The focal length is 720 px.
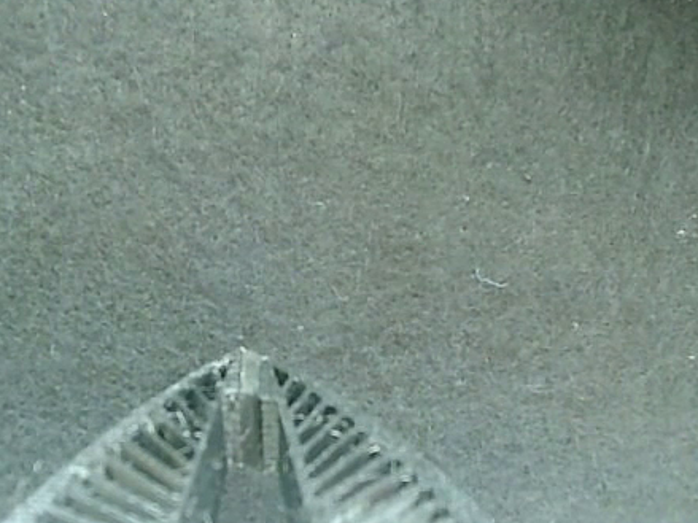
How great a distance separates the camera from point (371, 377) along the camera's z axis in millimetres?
149

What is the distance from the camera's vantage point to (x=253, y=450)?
0.390 feet

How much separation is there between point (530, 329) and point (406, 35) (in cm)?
6.8

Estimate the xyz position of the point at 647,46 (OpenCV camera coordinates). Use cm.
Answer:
(6.5, -4.7, 16.5)

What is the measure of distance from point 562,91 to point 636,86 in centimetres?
1.6

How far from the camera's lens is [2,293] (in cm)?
14.1

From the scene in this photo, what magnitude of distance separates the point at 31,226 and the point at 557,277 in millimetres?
110

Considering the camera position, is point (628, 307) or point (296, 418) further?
point (628, 307)

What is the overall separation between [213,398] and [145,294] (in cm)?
3.7

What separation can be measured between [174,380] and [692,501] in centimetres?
10.8

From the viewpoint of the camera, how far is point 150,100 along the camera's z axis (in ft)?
0.49

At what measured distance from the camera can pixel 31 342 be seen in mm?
141

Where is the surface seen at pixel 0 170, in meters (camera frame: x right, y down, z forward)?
(-0.072, -0.019, 0.144)

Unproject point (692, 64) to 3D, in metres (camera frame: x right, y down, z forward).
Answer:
(0.075, -0.043, 0.166)

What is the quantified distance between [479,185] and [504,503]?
0.07 metres

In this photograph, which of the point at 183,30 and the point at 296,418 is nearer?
the point at 296,418

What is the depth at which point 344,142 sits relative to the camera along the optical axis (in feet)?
0.51

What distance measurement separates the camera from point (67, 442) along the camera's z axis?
0.462 feet

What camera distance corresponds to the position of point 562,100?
0.529ft

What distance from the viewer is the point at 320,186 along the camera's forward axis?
0.499ft
